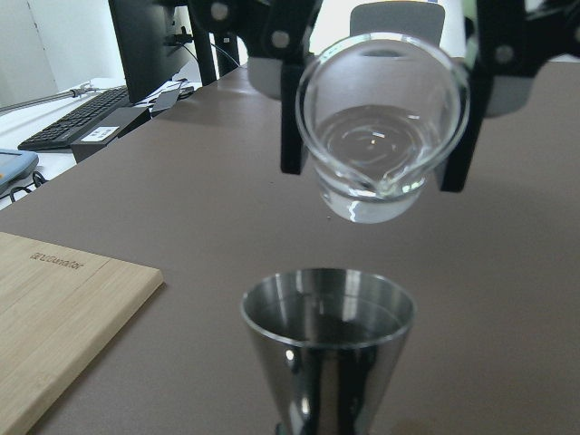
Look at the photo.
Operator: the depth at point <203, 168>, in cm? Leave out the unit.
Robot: 66.5
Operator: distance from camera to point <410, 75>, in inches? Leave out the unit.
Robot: 4.9
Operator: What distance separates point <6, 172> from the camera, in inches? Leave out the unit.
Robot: 33.6
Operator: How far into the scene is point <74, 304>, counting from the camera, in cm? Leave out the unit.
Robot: 39.9
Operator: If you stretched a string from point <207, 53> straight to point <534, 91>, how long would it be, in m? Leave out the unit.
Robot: 0.761
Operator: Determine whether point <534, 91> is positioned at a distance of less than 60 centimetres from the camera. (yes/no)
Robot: no
